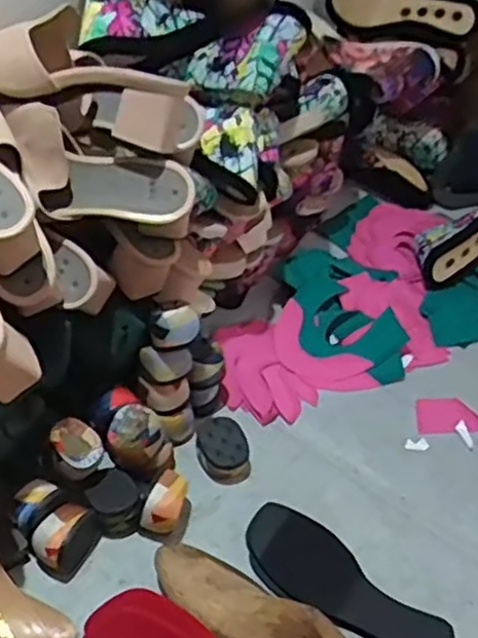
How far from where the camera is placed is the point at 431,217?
117.7 centimetres

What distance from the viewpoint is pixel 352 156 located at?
1.21m

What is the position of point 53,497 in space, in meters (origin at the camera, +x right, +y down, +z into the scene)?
(-0.174, 0.169, 0.646)

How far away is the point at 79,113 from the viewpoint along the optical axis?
2.353 ft

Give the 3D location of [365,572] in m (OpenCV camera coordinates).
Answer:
(0.123, 0.248, 0.675)

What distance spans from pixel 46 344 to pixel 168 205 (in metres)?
0.17

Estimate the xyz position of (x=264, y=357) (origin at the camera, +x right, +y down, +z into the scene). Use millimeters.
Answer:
(31, 50, 885)

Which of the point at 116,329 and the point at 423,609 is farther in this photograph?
the point at 116,329

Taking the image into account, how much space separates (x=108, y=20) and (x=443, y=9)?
664 millimetres

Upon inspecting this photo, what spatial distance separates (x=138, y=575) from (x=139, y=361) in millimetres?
222

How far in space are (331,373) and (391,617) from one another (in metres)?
0.33

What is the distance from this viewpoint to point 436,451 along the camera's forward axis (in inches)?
31.88

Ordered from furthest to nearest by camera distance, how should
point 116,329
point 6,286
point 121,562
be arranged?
point 116,329, point 121,562, point 6,286

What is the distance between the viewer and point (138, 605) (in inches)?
21.84

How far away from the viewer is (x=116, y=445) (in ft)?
2.27

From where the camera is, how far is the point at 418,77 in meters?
1.15

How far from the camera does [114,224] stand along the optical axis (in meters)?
0.70

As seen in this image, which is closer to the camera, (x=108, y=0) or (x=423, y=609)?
(x=423, y=609)

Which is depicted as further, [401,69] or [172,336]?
[401,69]

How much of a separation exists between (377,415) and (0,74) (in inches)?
20.76

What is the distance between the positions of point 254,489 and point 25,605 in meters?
0.27

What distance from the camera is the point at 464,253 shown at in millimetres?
1048

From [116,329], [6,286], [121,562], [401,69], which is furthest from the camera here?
[401,69]
